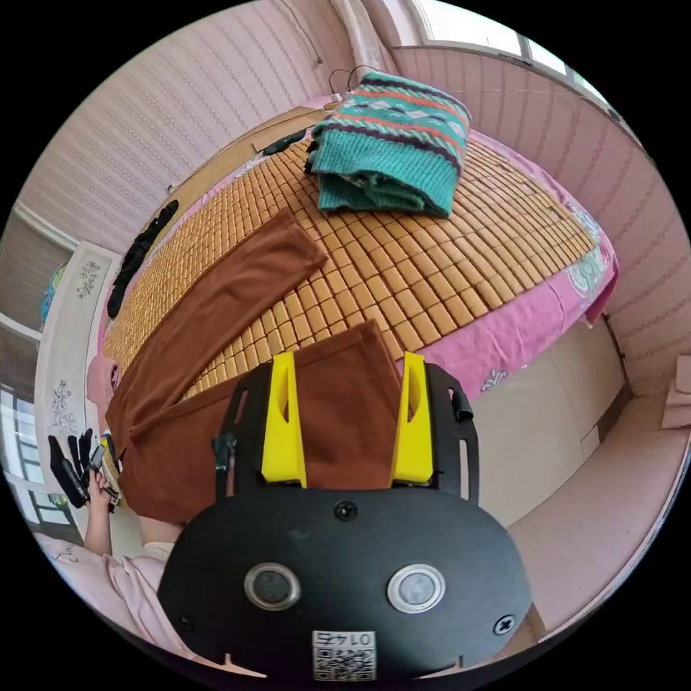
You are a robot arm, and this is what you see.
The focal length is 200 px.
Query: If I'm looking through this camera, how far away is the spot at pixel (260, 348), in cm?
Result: The depth is 26.3 centimetres.
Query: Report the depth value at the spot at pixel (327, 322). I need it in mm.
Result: The camera is 244 millimetres from the spot at pixel (327, 322).
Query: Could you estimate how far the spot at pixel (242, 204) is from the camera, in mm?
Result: About 385 millimetres.
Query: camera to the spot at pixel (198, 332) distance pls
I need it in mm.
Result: 307 millimetres or so.
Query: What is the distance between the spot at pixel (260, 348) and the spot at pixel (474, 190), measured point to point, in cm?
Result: I get 42.4 centimetres.
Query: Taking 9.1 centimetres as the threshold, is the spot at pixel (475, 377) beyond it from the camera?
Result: yes
